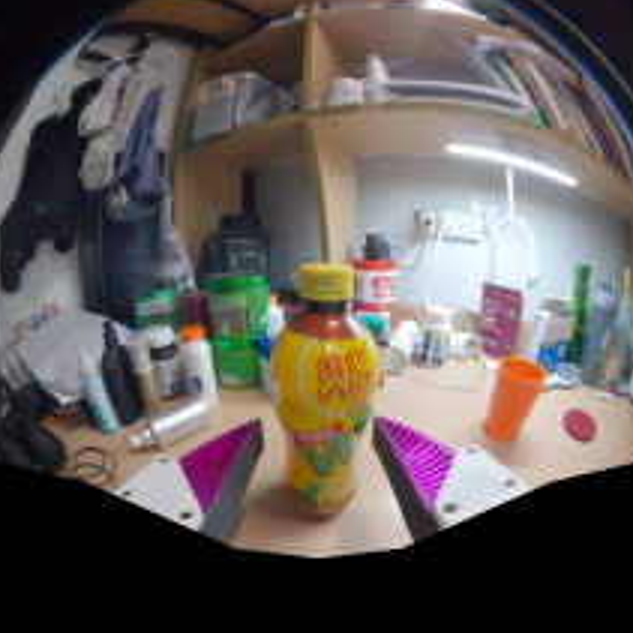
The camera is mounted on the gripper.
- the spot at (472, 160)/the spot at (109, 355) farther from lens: the spot at (472, 160)
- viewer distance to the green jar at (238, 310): 36 centimetres
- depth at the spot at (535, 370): 25 centimetres
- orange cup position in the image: (514, 394)
